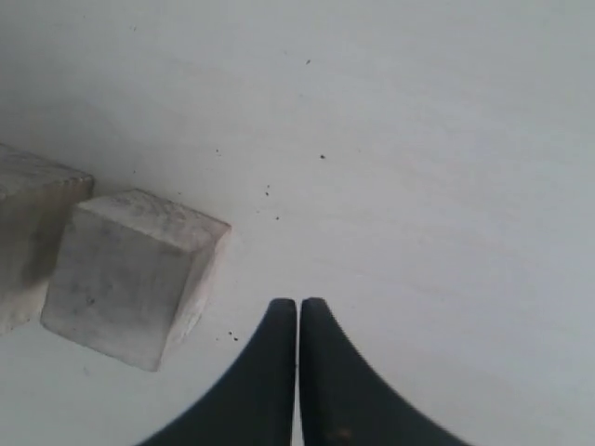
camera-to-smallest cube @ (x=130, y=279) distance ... 0.131 m
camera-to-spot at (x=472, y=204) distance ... 0.154 m
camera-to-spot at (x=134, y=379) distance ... 0.185 m
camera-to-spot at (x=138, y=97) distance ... 0.164 m
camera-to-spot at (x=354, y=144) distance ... 0.157 m
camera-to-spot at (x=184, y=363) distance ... 0.180 m
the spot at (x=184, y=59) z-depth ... 0.160 m
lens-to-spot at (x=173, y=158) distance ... 0.166 m
